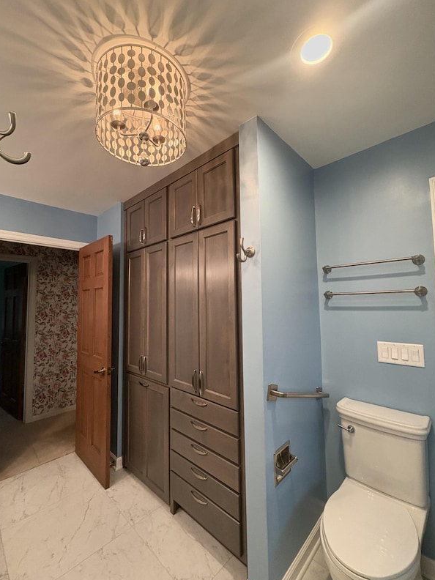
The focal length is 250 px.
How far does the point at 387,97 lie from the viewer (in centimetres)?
122

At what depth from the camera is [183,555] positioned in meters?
1.52

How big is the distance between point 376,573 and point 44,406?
13.0 ft

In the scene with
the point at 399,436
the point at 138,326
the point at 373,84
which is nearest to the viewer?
the point at 373,84

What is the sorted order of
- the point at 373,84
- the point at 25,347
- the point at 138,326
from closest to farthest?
1. the point at 373,84
2. the point at 138,326
3. the point at 25,347

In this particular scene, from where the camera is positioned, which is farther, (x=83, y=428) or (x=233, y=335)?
(x=83, y=428)

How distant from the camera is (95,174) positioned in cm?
190

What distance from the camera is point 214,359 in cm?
152

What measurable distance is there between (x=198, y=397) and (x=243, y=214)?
1.16m

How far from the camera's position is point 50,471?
2.30 m

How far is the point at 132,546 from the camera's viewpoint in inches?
62.0

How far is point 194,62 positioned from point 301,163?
0.97m

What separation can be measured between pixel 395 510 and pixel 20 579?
2.04 m

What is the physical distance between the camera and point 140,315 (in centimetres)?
210

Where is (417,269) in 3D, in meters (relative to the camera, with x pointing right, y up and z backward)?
(1.15, 0.12, -1.45)

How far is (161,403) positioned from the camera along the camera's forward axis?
1.89 m

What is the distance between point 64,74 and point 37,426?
3.80 m

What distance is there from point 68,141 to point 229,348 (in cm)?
157

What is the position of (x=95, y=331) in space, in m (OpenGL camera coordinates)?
(-1.12, -0.38, -2.29)

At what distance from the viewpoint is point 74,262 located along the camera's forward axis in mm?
3855

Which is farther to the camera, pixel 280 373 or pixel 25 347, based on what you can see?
pixel 25 347

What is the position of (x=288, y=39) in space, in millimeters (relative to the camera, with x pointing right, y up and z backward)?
(262, 932, -932)
